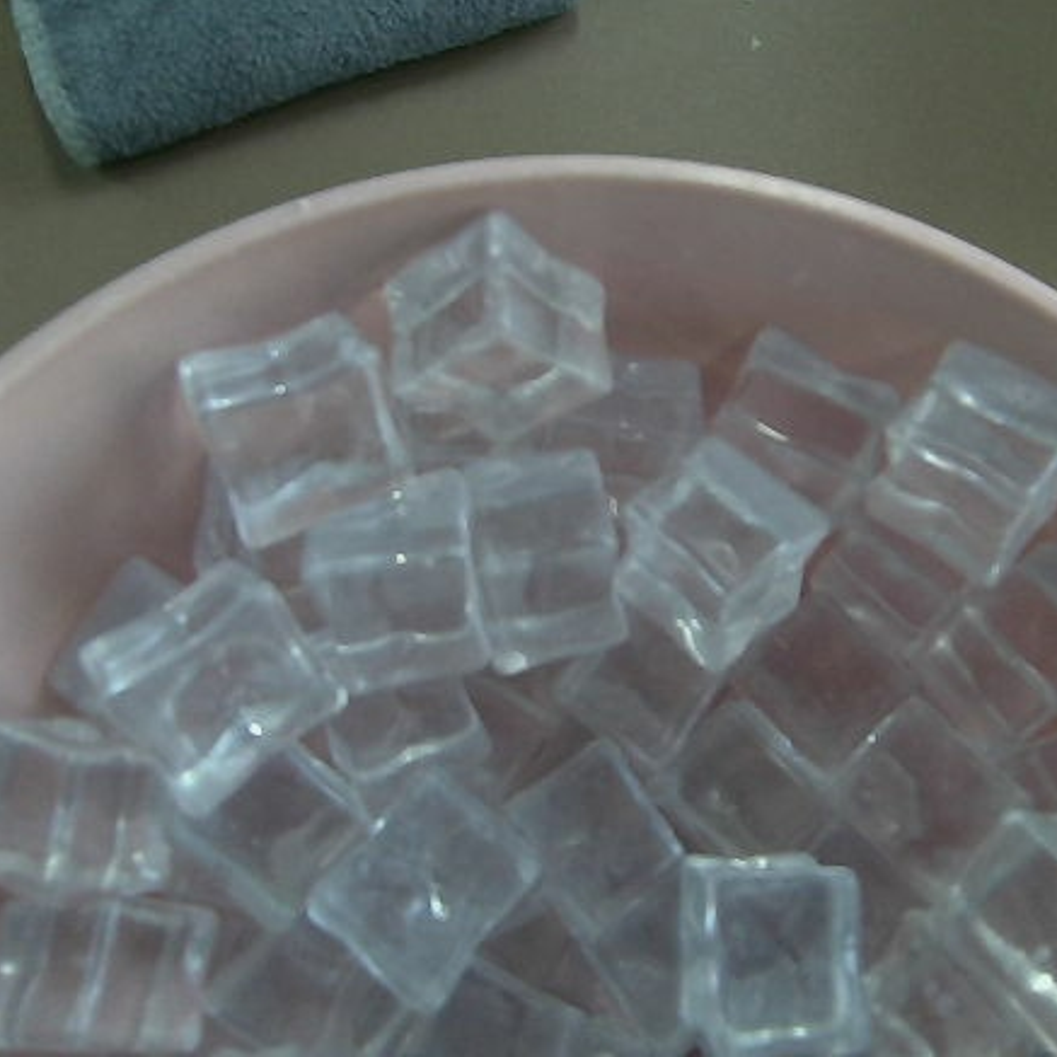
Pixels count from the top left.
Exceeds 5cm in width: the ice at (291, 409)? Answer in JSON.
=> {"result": false}
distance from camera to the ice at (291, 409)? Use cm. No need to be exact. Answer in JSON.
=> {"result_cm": 15}
